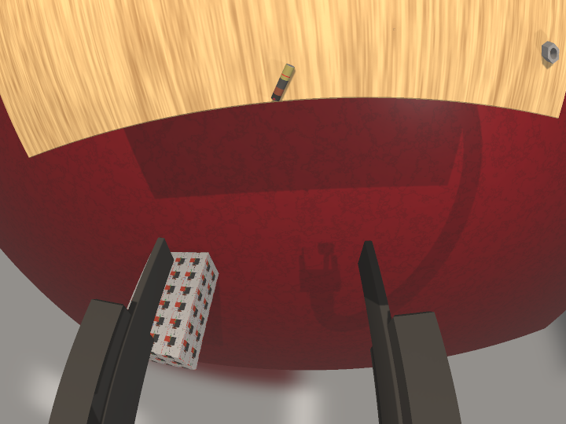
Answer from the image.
nearer the camera? pixel (207, 202) or the battery located at (282, 82)
The battery located at (282, 82), by the look of it.
For this image, is the camera closer to pixel (480, 219) or not, when compared with pixel (126, 141)? (Y/N)
N
How far away does pixel (375, 103) sit from the point where this was shot? A rough figure will do.
Pixel (375, 103) sits about 101 cm away.
Give the depth of pixel (305, 27) relative to the camera. A rough figure will do.
23 cm, roughly.
